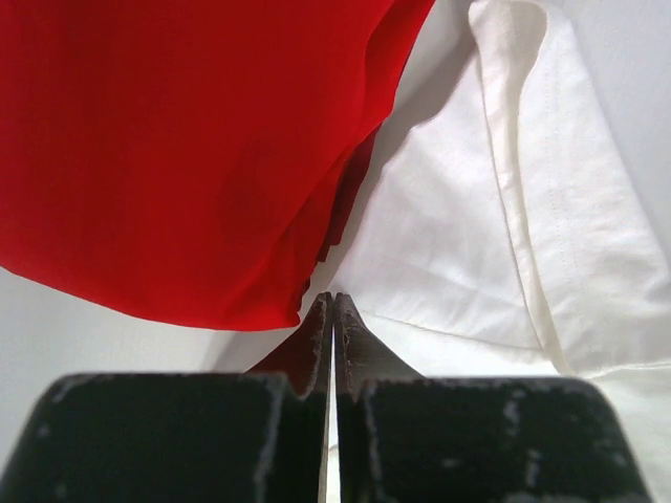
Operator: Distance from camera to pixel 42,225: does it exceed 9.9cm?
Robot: Yep
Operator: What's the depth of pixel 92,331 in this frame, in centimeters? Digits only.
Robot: 22.8
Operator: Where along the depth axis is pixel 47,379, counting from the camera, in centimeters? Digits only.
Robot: 23.9
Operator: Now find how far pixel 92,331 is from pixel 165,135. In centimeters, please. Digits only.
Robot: 13.9
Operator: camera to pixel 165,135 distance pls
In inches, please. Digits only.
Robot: 5.9
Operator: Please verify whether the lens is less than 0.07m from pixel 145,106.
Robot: Nope
